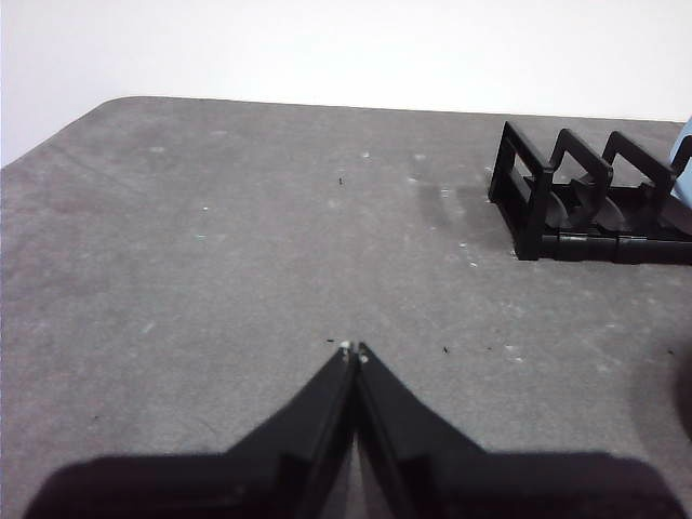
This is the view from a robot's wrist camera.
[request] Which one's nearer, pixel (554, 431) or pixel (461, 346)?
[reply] pixel (554, 431)
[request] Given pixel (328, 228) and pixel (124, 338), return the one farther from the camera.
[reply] pixel (328, 228)
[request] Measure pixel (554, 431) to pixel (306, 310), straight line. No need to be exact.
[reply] 17 cm
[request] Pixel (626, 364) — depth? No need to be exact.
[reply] 30 cm
